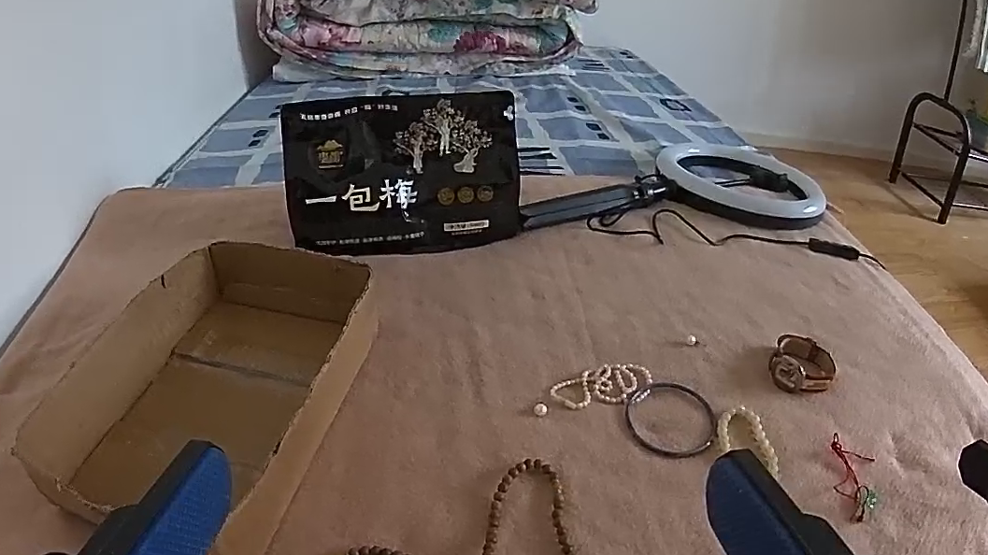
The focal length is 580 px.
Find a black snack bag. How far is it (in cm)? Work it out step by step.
Location: (416, 170)
Opposite edges: (285, 180), (519, 167)
Apparent size = sqrt((519 - 285)**2 + (180 - 167)**2) = 234 px
True size ~ 23.6 cm
Distance = focal length * true size / apparent size = 580 * 23.6 / 234 = 58.5 cm
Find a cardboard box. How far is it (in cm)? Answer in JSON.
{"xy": [245, 348], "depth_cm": 44.6}
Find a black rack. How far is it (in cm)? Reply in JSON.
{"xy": [909, 124], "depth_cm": 154.8}
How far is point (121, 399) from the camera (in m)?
0.38
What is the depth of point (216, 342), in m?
0.45
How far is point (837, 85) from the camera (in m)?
1.73
